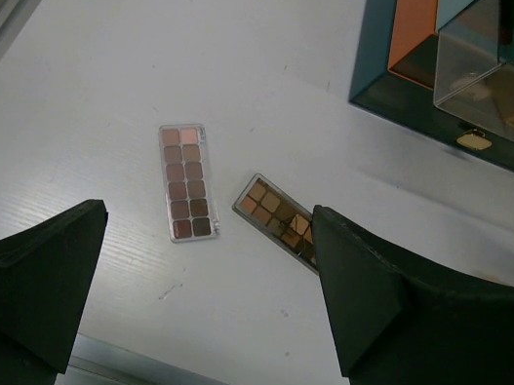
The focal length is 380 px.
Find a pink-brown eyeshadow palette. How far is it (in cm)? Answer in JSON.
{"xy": [192, 213], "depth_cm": 41.2}
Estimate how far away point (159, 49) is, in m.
0.47
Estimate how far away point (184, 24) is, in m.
0.49
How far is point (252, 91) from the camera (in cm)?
48.1
